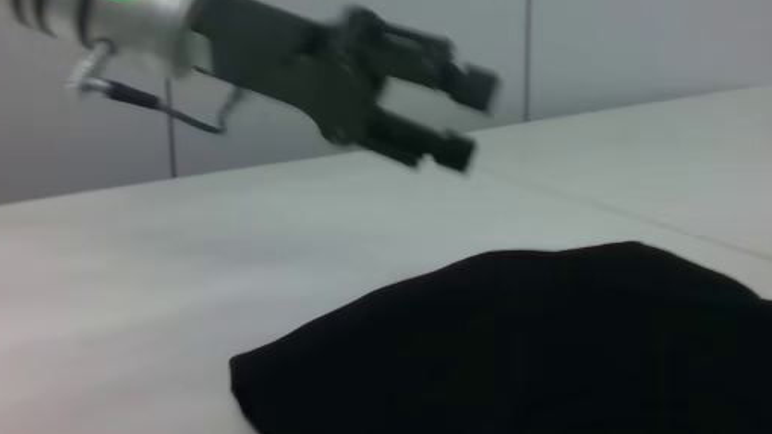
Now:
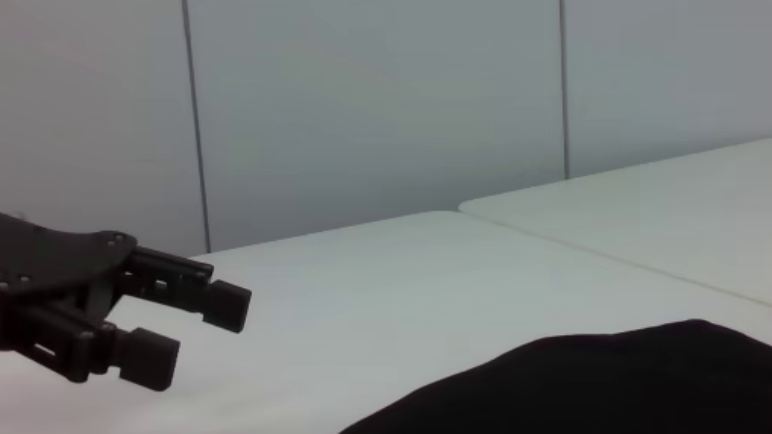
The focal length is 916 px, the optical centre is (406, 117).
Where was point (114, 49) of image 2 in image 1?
out of view
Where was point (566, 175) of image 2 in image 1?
[525, 119]
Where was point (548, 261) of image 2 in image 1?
[504, 195]
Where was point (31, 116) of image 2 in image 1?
[1, 37]
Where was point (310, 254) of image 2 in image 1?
[275, 182]
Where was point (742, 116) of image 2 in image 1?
[696, 68]
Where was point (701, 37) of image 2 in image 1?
out of view
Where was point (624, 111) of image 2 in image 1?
[584, 59]
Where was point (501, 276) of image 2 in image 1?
[458, 207]
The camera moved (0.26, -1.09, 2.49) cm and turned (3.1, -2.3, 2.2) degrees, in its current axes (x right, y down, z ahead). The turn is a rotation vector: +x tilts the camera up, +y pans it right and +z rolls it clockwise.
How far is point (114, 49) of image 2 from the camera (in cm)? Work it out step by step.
Match in image 1: out of view, so can't triangulate
Estimated depth ~ 82.8 cm
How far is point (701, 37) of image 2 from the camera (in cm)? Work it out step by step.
Match in image 1: out of view, so can't triangulate
Estimated depth ~ 106.4 cm
